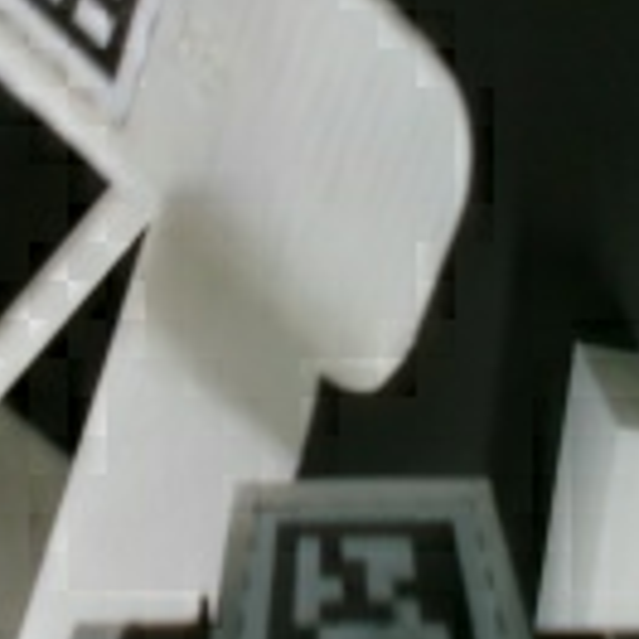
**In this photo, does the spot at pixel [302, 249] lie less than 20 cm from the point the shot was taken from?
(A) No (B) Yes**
(B)

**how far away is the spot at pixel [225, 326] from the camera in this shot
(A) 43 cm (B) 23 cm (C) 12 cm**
(C)

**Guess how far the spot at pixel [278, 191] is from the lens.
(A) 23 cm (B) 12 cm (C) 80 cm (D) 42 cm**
(B)

